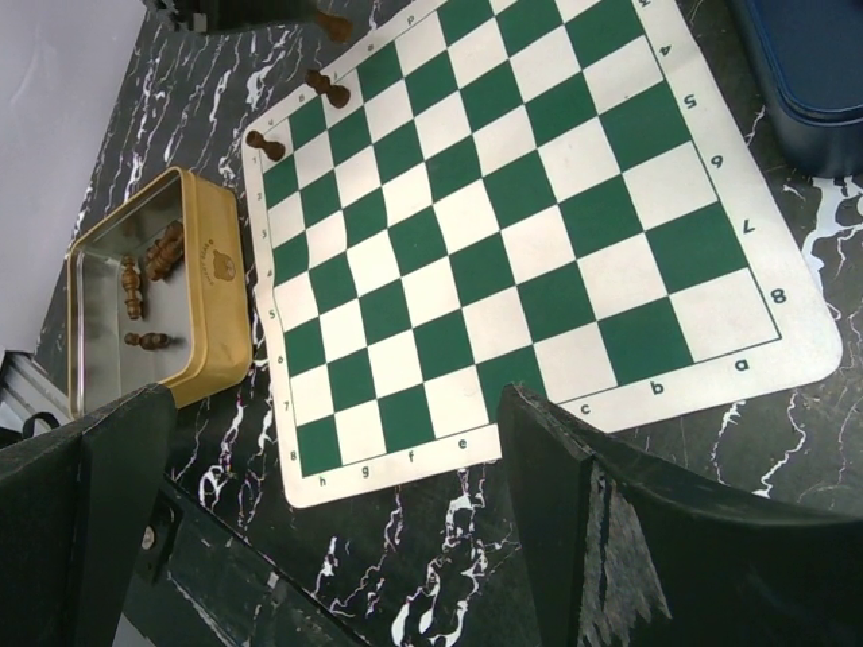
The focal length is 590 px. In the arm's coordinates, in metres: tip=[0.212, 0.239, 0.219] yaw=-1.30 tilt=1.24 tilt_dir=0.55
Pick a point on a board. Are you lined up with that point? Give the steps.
Board: at (518, 228)
Spot straight below the gripper: (586, 442)
Gap right in the picture ≈ -0.025 m
Gap up in the picture ≈ 0.127 m
Picture right, in the arm's axes = (cos(yaw), sin(yaw)) = (cos(-1.30), sin(-1.30)) = (0.267, -0.964)
Picture up, in the arm's axes = (-sin(yaw), cos(yaw)) = (0.964, 0.267)
Move = gap right * picture right + gap up * picture up = -0.025 * (0.267, -0.964) + 0.127 * (0.964, 0.267) = (0.116, 0.058) m
Target = tip + move = (0.212, 0.239) + (0.116, 0.058) = (0.328, 0.297) m
Distance to move = sqrt(0.116^2 + 0.058^2) = 0.130 m
Lined up (within 0.02 m)? 0.130 >= 0.02, so no
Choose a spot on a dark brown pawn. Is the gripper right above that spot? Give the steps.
Dark brown pawn: at (320, 81)
Spot straight below the gripper: (586, 442)
Gap right in the picture ≈ -0.152 m
Gap up in the picture ≈ 0.272 m
Picture right, in the arm's axes = (cos(yaw), sin(yaw)) = (cos(-1.30), sin(-1.30)) = (0.267, -0.964)
Picture up, in the arm's axes = (-sin(yaw), cos(yaw)) = (0.964, 0.267)
Move = gap right * picture right + gap up * picture up = -0.152 * (0.267, -0.964) + 0.272 * (0.964, 0.267) = (0.222, 0.219) m
Target = tip + move = (0.212, 0.239) + (0.222, 0.219) = (0.434, 0.458) m
Distance to move = sqrt(0.222^2 + 0.219^2) = 0.312 m
Lined up (within 0.02 m)? 0.312 >= 0.02, so no
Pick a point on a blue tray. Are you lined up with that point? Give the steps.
Blue tray: at (843, 86)
Spot straight below the gripper: (586, 442)
Gap right in the picture ≈ 0.133 m
Gap up in the picture ≈ 0.151 m
Picture right, in the arm's axes = (cos(yaw), sin(yaw)) = (cos(-1.30), sin(-1.30)) = (0.267, -0.964)
Picture up, in the arm's axes = (-sin(yaw), cos(yaw)) = (0.964, 0.267)
Move = gap right * picture right + gap up * picture up = 0.133 * (0.267, -0.964) + 0.151 * (0.964, 0.267) = (0.181, -0.088) m
Target = tip + move = (0.212, 0.239) + (0.181, -0.088) = (0.393, 0.151) m
Distance to move = sqrt(0.181^2 + (-0.088)^2) = 0.201 m
Lined up (within 0.02 m)? 0.201 >= 0.02, so no
